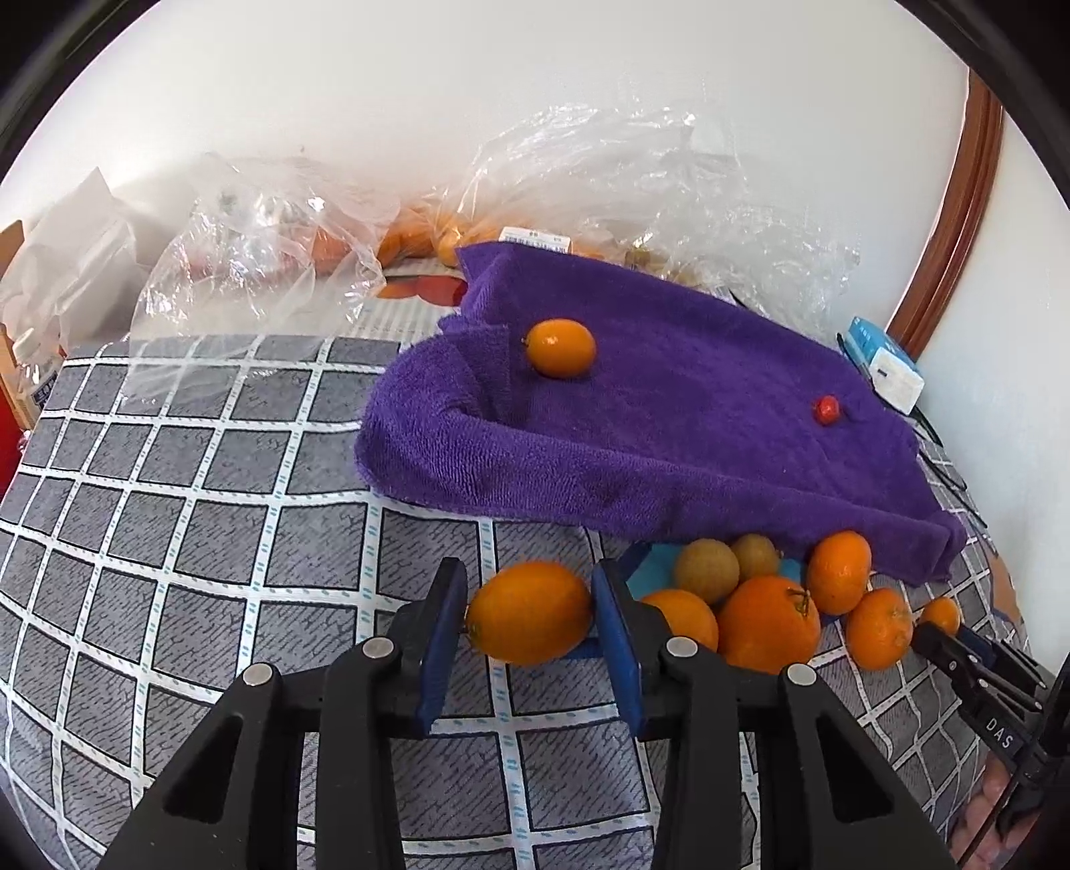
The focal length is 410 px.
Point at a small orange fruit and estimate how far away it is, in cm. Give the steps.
Location: (560, 346)
Endpoints: (525, 349), (596, 349)
Span in the image = 596 − 525 = 71 px
Actual span ≈ 3.6 cm
Depth = focal length × actual span ÷ span in the image = 410 × 3.6 ÷ 71 = 20.8 cm
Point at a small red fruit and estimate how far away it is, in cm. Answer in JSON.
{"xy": [828, 409], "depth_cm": 24.6}
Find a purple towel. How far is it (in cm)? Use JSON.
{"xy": [669, 429], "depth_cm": 20.8}
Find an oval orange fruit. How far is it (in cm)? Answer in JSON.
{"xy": [529, 620], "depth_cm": 9.9}
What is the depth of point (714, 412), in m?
0.23
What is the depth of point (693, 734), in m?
0.05
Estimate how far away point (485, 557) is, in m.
0.14
